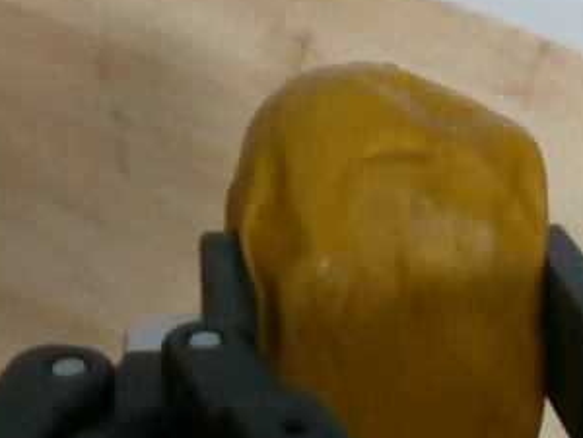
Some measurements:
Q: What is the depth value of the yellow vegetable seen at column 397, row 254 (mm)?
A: 171 mm
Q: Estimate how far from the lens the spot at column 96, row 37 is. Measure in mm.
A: 315 mm
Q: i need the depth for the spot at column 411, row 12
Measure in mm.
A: 329 mm
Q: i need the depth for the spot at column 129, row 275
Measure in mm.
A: 316 mm
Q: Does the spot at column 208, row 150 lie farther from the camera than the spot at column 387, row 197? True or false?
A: True
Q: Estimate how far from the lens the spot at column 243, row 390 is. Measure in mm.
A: 132 mm
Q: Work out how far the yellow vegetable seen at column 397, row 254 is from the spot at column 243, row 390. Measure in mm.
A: 47 mm
